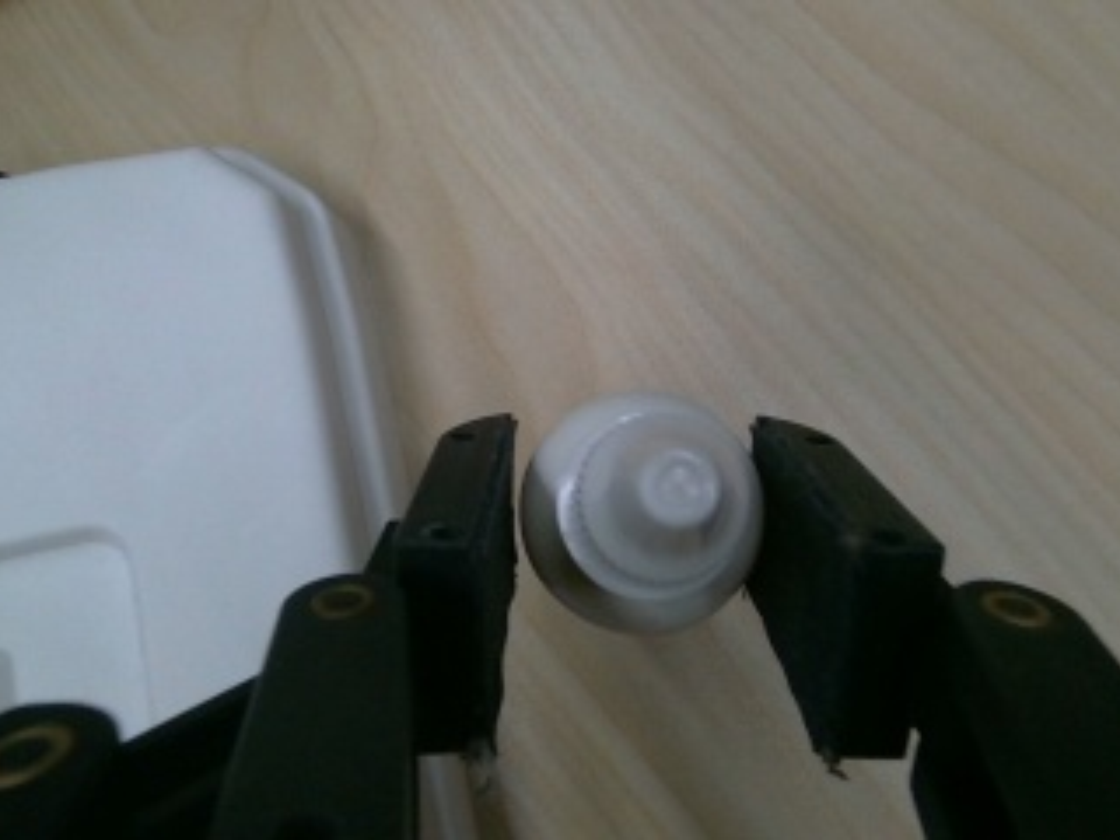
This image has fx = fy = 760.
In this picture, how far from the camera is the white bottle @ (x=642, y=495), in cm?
8cm

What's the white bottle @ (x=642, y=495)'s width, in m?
0.03m

